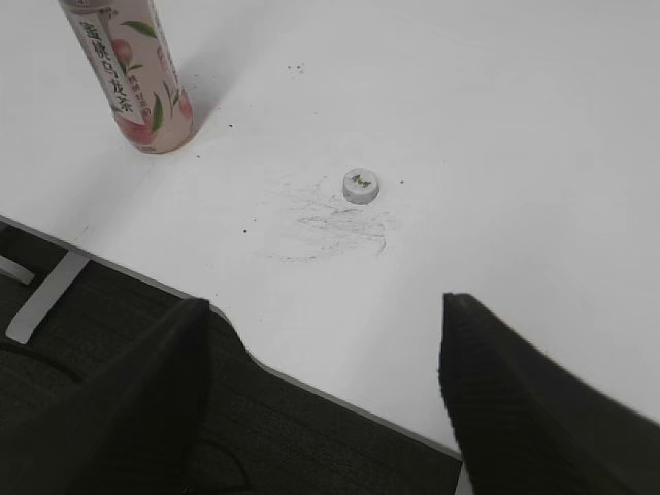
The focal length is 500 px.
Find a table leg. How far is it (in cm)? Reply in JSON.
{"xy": [52, 289], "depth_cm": 137.8}
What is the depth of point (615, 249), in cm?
39.1
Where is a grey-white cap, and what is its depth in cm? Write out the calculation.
Position in the image: (361, 186)
Opposite edges: (343, 186), (378, 186)
Size in the image = 378 - 343 = 35 px
True size ≈ 2.9 cm
Depth = focal length * true size / size in the image = 500 * 2.9 / 35 = 41.4 cm
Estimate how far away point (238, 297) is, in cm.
37.4
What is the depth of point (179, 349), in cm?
9.7
